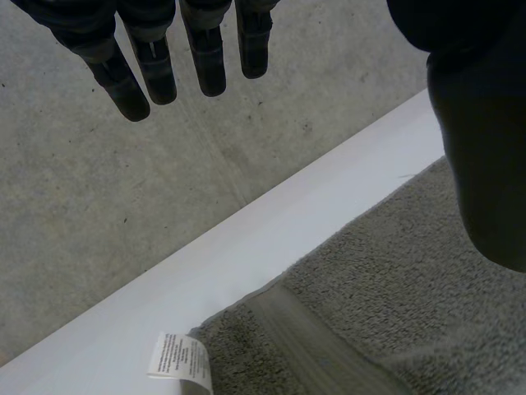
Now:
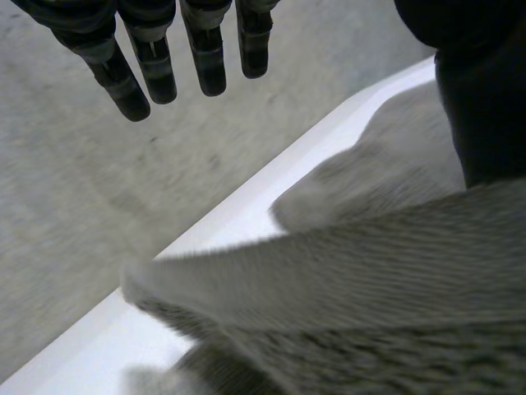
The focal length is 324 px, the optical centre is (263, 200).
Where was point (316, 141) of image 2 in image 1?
[405, 121]
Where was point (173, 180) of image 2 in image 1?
[272, 140]
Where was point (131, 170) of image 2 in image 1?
[241, 127]
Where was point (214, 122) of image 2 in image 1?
[311, 93]
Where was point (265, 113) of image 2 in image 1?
[356, 89]
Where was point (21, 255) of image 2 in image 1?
[156, 184]
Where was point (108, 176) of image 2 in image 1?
[222, 130]
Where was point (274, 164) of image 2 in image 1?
[359, 138]
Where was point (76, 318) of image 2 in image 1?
[188, 241]
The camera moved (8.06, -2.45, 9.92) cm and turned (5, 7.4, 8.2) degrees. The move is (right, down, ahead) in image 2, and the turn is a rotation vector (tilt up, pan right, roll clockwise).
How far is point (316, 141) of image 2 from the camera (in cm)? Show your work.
Match in image 1: (405, 121)
Lens distortion: small
Without the rotation = (405, 121) rotated by (-5, -7.4, -8.2) degrees = (346, 138)
Disparity in x = 346 − 316 = 30 px
Pixels from centre = 346 − 263 = 83 px
Depth = (focal length × move right − pixels from centre × move ahead) ÷ disparity = (324 × 8.06 − 83 × 9.92) ÷ 30 = (2611.44 − 823.36) ÷ 30 = 1788.08 ÷ 30 = 59.6 cm
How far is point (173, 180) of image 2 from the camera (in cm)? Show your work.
Match in image 1: (272, 140)
Lens distortion: small
Without the rotation = (272, 140) rotated by (-5, -7.4, -8.2) degrees = (224, 171)
Disparity in x = 224 − 173 = 51 px
Pixels from centre = 224 − 263 = -39 px
Depth = (focal length × move right − pixels from centre × move ahead) ÷ disparity = (324 × 8.06 − (-39) × 9.92) ÷ 51 = (2611.44 − (-386.88)) ÷ 51 = 2998.32 ÷ 51 = 58.8 cm
